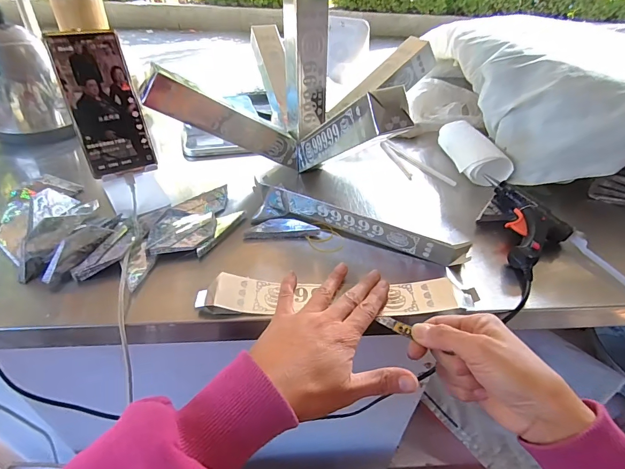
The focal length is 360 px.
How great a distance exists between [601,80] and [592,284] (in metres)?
0.278

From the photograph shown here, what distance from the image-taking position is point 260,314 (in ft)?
1.121

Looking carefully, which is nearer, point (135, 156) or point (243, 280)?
point (243, 280)

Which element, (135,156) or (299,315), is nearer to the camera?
(299,315)

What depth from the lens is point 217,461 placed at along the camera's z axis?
0.214m

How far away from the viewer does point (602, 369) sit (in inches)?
36.41

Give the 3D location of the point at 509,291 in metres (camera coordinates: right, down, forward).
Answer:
(0.222, 0.064, 0.409)

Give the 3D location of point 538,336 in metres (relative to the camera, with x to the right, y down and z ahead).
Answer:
(0.613, 0.278, 0.987)

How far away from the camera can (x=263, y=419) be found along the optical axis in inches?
9.17

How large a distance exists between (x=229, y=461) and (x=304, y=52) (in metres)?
0.422

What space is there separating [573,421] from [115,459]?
0.951 ft

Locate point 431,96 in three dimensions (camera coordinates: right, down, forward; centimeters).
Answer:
(22.6, -26.2, 69.0)

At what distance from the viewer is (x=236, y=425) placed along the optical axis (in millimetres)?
225

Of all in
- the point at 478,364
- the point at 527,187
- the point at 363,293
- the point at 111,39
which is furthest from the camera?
the point at 527,187

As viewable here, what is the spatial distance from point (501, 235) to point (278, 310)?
0.304 m

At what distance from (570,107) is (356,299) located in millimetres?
401

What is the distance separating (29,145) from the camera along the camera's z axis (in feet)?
1.912

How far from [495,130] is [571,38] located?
0.404 meters

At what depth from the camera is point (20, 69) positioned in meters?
0.530

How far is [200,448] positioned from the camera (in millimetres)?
216

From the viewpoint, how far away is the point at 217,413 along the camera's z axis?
0.757 feet

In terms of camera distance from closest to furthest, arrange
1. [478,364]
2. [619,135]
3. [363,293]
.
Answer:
[478,364], [363,293], [619,135]

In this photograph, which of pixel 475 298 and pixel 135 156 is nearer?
pixel 475 298
